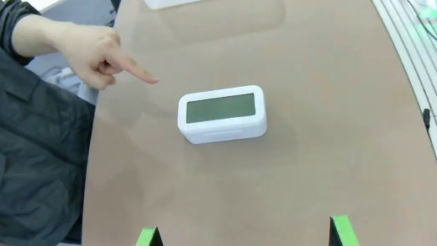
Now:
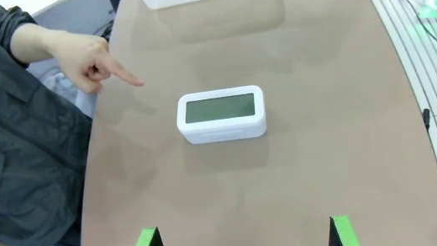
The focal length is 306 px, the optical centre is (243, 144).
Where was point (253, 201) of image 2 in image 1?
[253, 201]
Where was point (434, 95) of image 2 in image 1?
[434, 95]
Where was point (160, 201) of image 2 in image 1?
[161, 201]
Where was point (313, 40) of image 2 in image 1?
[314, 40]
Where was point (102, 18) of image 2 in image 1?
[103, 18]
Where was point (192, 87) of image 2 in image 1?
[193, 87]
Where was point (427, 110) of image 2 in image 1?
[427, 110]
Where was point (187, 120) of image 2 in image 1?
[188, 120]
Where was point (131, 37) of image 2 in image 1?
[132, 37]
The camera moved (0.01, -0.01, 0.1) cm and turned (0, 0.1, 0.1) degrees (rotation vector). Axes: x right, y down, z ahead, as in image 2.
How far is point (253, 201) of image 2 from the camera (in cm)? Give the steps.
Same point in image 1: (253, 201)
Lens distortion: small
Corrected for the turn = (253, 201) rotated by (0, -0.1, -0.1) degrees = (253, 201)
Shift in x = 253 − 253 = 0 px, too small to triangulate
Depth ≈ 44.6 cm
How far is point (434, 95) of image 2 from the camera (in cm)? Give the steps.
Same point in image 1: (434, 95)
Lens distortion: too large to triangulate
Depth ≈ 61.3 cm
